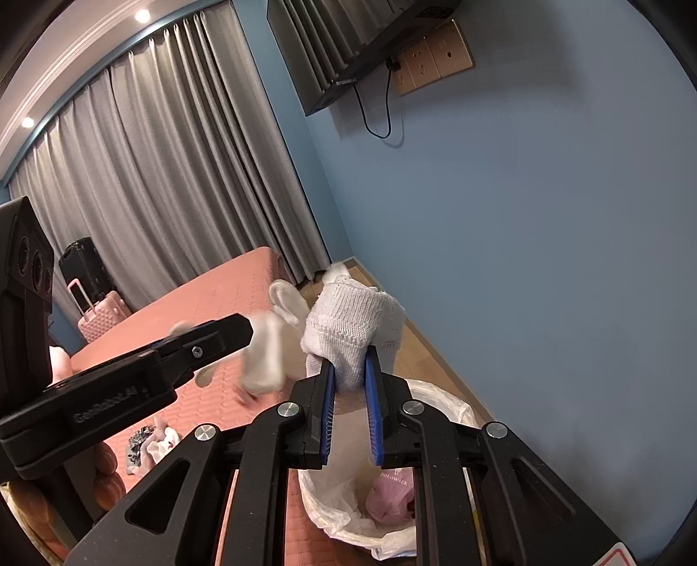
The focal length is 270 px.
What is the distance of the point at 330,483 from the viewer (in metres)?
0.344

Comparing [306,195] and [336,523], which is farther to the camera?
[306,195]

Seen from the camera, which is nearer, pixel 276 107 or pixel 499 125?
pixel 499 125

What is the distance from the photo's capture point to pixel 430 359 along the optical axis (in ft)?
3.353

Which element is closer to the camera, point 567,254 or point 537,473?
point 537,473

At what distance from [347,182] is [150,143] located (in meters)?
1.330

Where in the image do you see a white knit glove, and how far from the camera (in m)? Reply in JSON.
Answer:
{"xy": [353, 326], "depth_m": 0.107}

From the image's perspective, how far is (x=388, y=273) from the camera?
1.215 meters

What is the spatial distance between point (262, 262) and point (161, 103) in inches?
52.72

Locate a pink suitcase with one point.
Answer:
[102, 313]

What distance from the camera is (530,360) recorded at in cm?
45.3

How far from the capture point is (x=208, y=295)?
982 millimetres

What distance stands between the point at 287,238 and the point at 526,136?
5.232 ft

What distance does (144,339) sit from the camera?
0.864 m

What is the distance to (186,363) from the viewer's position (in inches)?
3.76

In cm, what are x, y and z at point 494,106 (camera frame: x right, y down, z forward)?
(20.6, -26.3, 27.4)

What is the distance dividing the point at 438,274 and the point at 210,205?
4.625 ft

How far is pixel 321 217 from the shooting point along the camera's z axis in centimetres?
171.6

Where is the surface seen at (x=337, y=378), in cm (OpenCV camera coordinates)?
(-0.5, 3.6, 11.0)
